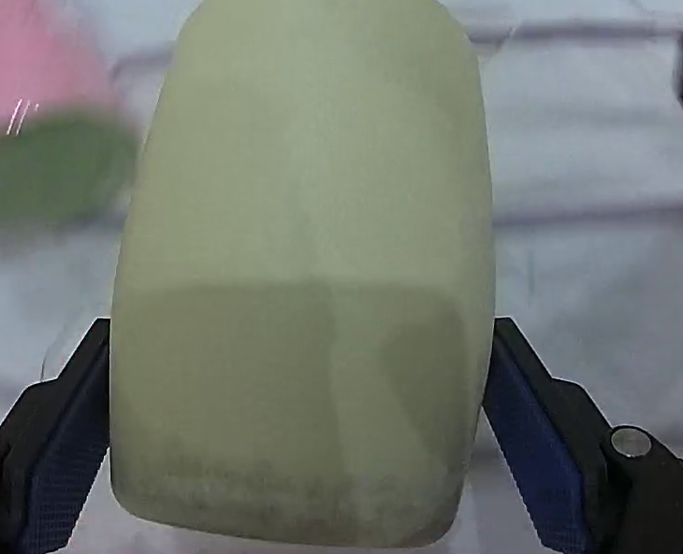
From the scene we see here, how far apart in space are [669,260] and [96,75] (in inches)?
6.89

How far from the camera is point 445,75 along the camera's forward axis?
0.102 meters

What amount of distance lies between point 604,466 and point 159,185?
8.3cm

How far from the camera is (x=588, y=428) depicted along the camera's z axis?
0.082m

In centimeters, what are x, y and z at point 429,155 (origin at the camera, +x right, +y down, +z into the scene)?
(1.5, -2.0, 9.3)

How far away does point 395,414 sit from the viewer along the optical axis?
0.289 feet

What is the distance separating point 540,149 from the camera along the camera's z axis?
0.160 m

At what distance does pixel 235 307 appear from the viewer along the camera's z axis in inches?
3.31

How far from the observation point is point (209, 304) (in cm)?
8.4

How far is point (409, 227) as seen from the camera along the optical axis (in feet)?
0.292

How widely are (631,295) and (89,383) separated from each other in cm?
13.8

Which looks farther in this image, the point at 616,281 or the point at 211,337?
the point at 616,281

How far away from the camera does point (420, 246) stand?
9.0 cm

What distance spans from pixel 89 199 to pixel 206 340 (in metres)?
0.114

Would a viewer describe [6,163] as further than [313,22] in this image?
Yes

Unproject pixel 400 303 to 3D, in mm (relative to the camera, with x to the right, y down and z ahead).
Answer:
(9, 4, 88)

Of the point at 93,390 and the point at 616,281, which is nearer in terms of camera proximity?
the point at 93,390

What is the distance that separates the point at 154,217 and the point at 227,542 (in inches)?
4.59

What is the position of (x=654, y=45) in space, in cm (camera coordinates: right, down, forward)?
(10.4, -7.0, 15.7)

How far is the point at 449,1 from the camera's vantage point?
0.171 meters
